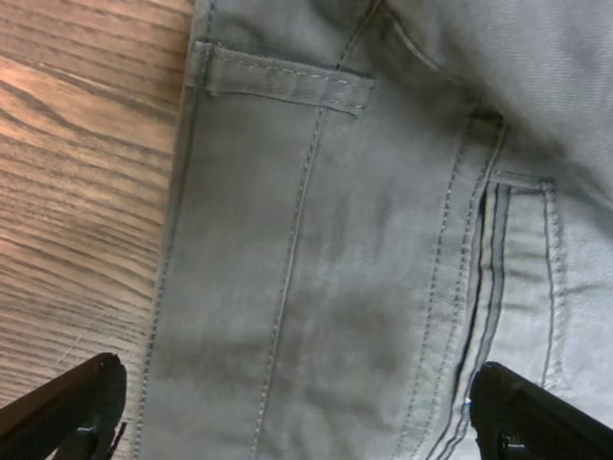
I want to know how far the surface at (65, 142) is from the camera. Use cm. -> 12.9 centimeters
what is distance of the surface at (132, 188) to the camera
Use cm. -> 13.4 centimeters
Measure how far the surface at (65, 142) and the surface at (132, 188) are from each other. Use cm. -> 2.4 centimeters
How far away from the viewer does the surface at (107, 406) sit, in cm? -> 8.9 centimeters
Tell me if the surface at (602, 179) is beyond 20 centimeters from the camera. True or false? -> False
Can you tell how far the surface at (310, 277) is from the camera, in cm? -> 14.5 centimeters
